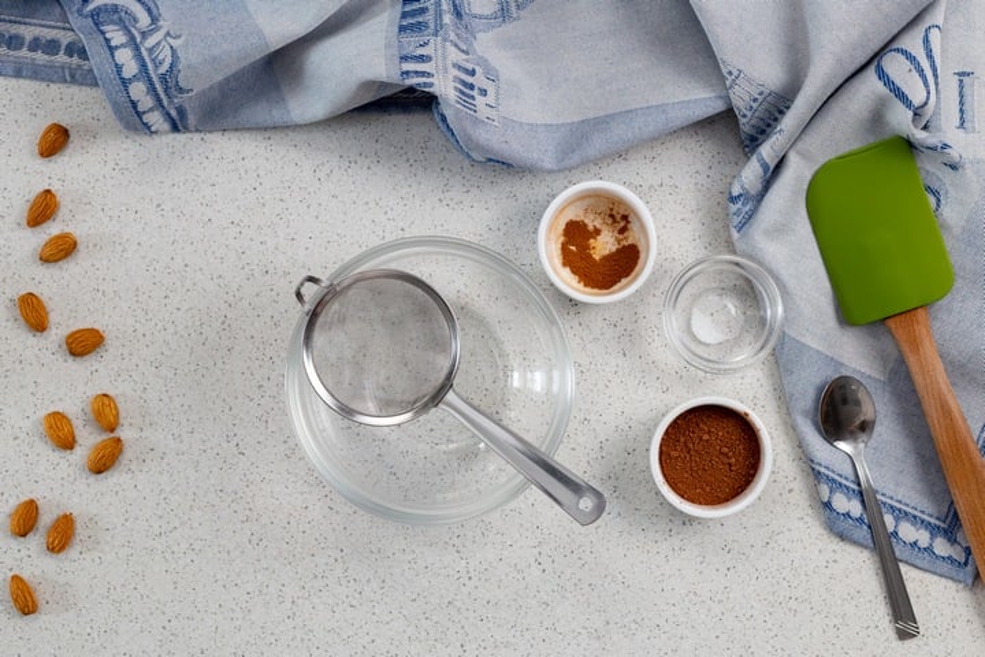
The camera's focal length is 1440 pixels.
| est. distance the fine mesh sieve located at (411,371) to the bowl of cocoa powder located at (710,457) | 6.8 inches |
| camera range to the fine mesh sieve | 31.3 inches |
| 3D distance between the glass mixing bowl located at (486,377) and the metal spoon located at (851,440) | 8.2 inches |
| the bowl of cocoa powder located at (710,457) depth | 31.4 inches |
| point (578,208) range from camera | 32.1 inches |
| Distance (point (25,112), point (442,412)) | 11.6 inches |
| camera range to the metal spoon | 31.7 inches |
